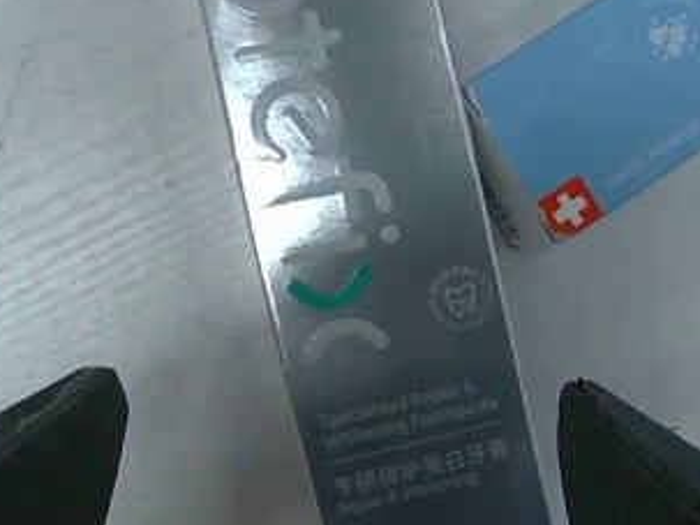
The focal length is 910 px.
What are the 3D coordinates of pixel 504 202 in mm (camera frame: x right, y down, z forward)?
(32, -12, 186)

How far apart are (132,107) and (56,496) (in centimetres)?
10.3

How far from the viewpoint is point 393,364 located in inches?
6.53

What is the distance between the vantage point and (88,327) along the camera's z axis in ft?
0.650

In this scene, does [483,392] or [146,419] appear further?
[146,419]

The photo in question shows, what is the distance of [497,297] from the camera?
168mm

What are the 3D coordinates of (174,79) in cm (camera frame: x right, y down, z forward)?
(-3.8, -4.0, 20.1)

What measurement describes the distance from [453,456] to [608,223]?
0.075 metres

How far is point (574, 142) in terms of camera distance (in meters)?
0.175

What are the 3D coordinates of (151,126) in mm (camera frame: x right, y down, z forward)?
(-43, -30, 200)

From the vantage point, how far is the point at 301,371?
0.540 ft

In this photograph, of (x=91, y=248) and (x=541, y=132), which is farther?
(x=91, y=248)

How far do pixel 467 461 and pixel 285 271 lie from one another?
4.8 cm

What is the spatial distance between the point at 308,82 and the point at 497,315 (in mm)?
55

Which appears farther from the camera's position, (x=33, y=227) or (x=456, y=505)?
(x=33, y=227)

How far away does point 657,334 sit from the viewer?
0.692 feet

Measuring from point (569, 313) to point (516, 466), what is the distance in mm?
53

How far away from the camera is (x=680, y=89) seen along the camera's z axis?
0.177m

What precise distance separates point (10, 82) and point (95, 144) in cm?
2.2

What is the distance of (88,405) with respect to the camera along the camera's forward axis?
13.4 cm

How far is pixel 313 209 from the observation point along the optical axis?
0.542ft
